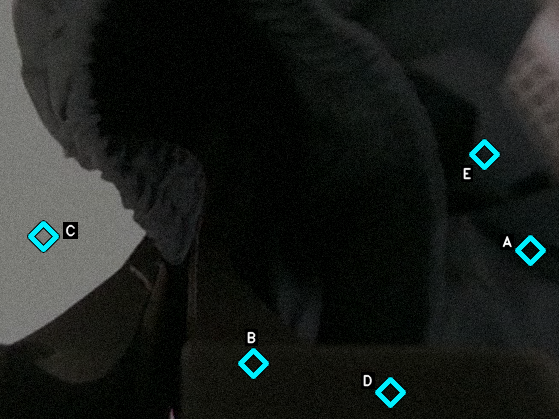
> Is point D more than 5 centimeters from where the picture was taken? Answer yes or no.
No.
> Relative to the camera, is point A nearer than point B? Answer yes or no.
No.
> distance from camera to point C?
42.3 centimeters.
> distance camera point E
33.7 centimeters.
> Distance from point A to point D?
34.1 centimeters.
